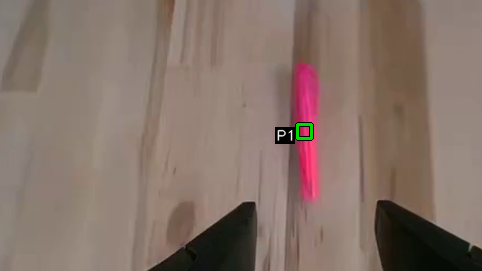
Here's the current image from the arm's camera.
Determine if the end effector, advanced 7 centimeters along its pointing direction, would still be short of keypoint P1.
yes
